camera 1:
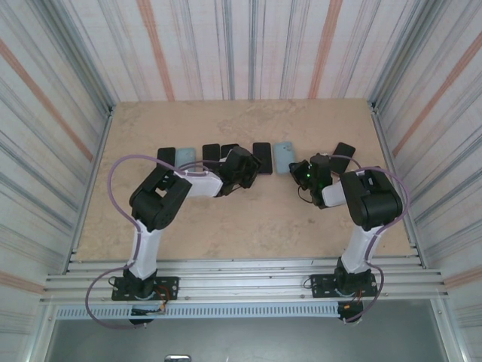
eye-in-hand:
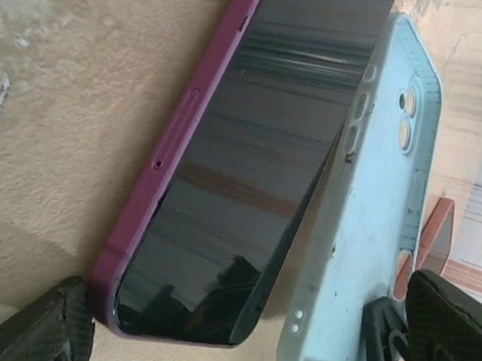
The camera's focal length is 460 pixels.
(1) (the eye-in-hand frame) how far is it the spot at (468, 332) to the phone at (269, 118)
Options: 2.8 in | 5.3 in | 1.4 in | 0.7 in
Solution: 2.8 in
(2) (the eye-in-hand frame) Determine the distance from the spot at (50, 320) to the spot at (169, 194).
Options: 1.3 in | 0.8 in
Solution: 1.3 in
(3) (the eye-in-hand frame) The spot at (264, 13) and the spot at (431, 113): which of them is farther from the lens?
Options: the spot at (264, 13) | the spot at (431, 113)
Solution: the spot at (431, 113)
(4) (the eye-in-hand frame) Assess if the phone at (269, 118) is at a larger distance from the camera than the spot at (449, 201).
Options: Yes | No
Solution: No
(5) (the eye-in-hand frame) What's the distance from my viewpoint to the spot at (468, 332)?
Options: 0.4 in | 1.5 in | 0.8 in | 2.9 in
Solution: 2.9 in
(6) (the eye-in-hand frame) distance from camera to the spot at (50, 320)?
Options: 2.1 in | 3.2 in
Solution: 3.2 in
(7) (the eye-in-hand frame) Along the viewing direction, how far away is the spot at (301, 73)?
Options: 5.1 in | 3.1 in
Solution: 5.1 in
